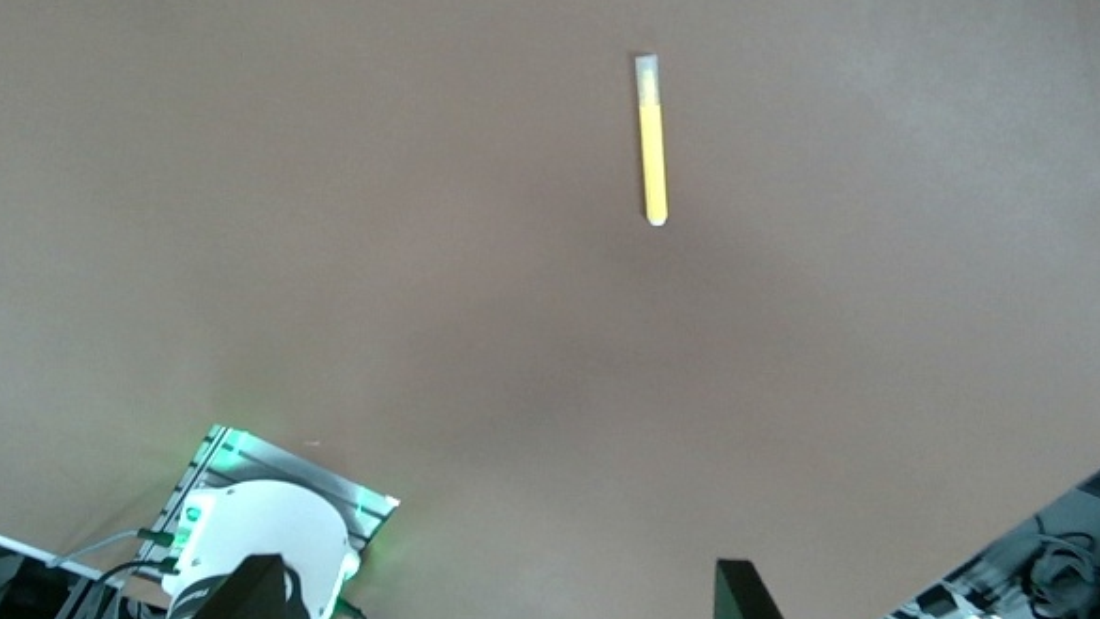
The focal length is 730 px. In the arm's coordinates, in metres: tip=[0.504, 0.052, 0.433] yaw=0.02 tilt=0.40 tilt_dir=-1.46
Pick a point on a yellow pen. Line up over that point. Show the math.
Yellow pen: at (651, 142)
Spot straight below the gripper: (509, 105)
Error right in the picture ~ 0.106 m
Error up in the picture ~ -0.029 m
Picture right, in the arm's axes = (cos(yaw), sin(yaw)) = (cos(0.02), sin(0.02)) = (1.000, 0.020)
Picture up, in the arm's axes = (-sin(yaw), cos(yaw)) = (-0.020, 1.000)
Move = error right * picture right + error up * picture up = 0.106 * (1.000, 0.020) + (-0.029) * (-0.020, 1.000) = (0.107, -0.027) m
Goal = tip + move = (0.504, 0.052) + (0.107, -0.027) = (0.611, 0.025) m
Length of the move = sqrt(0.107**2 + (-0.027)**2) = 0.110 m
Lined up before the move (within 0.02 m)? 0.110 >= 0.02, so no
